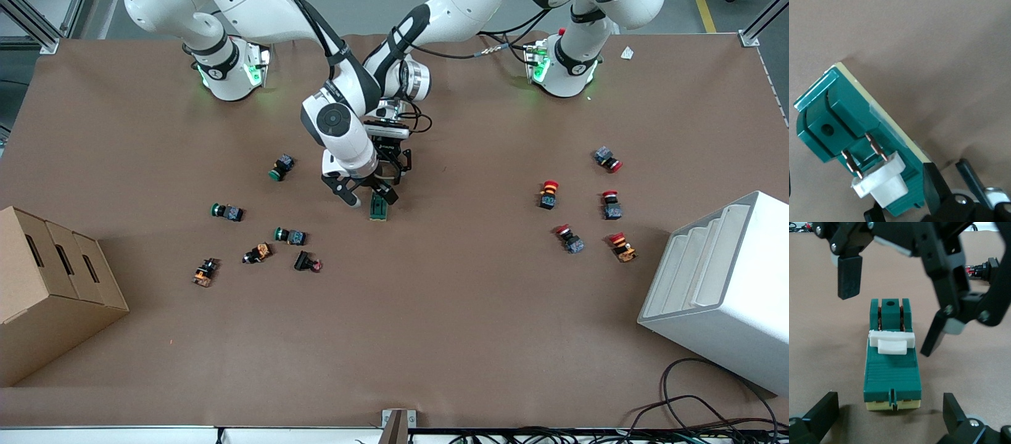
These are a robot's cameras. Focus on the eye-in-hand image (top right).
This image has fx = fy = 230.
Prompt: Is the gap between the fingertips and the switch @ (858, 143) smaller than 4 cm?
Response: yes

